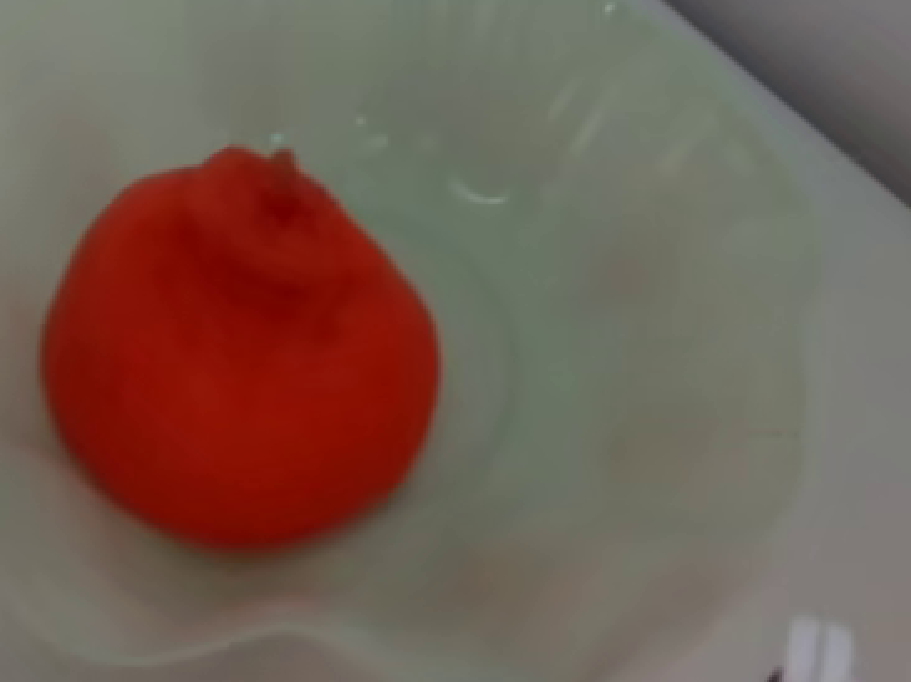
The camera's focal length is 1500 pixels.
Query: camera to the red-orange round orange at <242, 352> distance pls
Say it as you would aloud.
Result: thirty-one centimetres
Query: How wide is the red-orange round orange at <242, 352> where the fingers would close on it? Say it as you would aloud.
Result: nine centimetres
